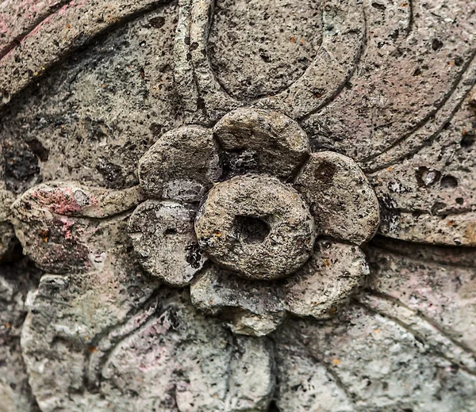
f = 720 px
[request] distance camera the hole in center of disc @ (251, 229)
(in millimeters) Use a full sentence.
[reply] The distance between the lens and the hole in center of disc @ (251, 229) is 520 mm.
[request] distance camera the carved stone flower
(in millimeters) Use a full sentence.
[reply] The distance between the lens and the carved stone flower is 519 mm.
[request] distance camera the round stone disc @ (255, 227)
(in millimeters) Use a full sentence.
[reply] The distance between the lens and the round stone disc @ (255, 227) is 520 mm.
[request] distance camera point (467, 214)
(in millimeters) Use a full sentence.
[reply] The distance between the lens and point (467, 214) is 492 mm.
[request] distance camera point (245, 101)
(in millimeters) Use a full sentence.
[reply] The distance between the lens and point (245, 101) is 518 mm.
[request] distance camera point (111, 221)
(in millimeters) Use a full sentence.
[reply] The distance between the lens and point (111, 221) is 549 mm.
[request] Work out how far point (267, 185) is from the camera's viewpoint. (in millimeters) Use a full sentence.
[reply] Point (267, 185) is at a depth of 506 mm.
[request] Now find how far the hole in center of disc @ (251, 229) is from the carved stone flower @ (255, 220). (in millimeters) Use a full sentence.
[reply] The carved stone flower @ (255, 220) and the hole in center of disc @ (251, 229) are 7 mm apart.
